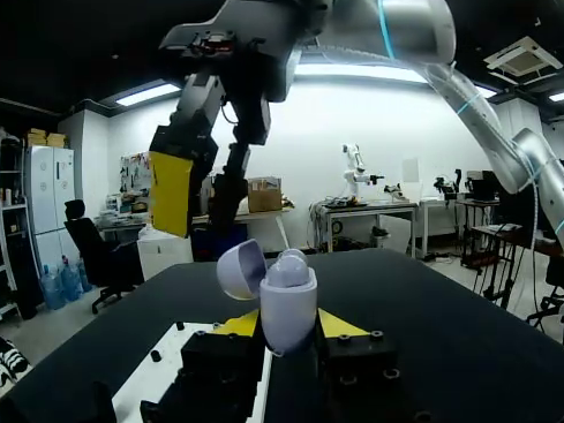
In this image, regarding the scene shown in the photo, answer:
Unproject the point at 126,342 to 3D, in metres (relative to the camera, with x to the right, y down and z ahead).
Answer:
(-0.234, 0.191, 0.268)

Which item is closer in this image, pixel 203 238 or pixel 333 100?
pixel 203 238

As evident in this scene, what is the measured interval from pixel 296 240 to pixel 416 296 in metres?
2.81

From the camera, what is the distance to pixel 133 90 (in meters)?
2.72

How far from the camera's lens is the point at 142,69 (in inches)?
101.74

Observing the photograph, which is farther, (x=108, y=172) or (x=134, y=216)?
(x=108, y=172)

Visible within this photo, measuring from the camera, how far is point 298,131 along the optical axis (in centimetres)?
309.9

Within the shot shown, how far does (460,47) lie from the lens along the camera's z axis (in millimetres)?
2261

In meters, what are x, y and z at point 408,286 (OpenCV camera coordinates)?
(0.241, 0.142, 0.404)

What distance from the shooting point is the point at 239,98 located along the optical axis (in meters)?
0.15

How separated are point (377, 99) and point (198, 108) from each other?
3625mm

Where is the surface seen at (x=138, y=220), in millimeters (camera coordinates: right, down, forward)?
(-1727, 97, 2579)

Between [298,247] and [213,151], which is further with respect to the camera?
[298,247]

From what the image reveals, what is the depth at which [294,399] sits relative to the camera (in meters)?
0.18

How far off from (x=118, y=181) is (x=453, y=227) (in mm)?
5253

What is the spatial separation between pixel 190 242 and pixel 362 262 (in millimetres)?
2311

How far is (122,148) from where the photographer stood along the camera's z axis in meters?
3.17

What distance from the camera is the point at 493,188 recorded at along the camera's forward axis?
81.85 inches

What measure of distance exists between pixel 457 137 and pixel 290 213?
293.4cm

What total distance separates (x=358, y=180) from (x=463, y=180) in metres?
2.05

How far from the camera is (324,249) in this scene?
267.3cm
